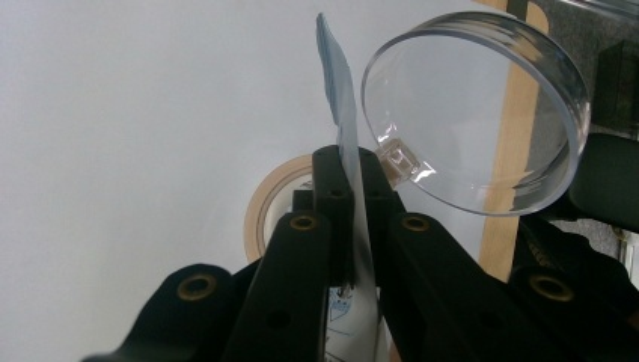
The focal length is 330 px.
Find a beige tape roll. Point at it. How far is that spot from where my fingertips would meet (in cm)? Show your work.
Where the fingertips would meet: at (348, 187), depth ≈ 11.2 cm
Beige tape roll: at (269, 204), depth ≈ 16.3 cm
Ahead = object depth − fingertip depth = 16.3 − 11.2 = 5.1 cm
Right of the fingertips ≈ -3.5 cm
Down from the fingertips ≈ 0.9 cm
Straight-line distance = √(ahead² + right² + down²) = √(5.1² + (-3.5)² + 0.9²) = 6.3 cm
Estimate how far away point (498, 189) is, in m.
0.134
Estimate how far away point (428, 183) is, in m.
0.150
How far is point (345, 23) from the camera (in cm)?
27.9
